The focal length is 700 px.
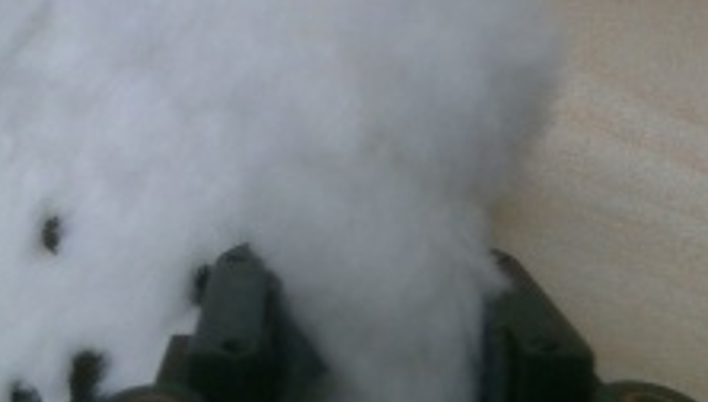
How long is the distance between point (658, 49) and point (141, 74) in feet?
0.26

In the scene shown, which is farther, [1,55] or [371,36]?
[1,55]

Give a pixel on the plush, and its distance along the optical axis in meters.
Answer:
(103,151), 0.106 meters

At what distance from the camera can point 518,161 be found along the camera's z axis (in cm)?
9.6

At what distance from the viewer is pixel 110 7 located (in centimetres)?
10.9

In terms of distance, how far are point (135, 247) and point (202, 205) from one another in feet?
0.04

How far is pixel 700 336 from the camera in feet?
0.35

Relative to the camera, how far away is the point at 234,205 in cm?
9.5

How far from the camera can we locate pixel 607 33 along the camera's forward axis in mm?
114

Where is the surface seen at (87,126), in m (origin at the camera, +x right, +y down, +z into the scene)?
(-0.042, -0.012, 0.108)

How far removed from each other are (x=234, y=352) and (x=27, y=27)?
78 mm

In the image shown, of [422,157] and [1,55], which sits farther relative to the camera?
[1,55]

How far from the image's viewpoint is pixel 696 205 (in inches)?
4.28

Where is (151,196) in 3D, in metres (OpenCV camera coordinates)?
(-0.030, -0.001, 0.100)

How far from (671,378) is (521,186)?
0.129 ft

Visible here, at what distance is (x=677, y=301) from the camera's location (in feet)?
0.35

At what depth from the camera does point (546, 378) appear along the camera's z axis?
0.230 feet
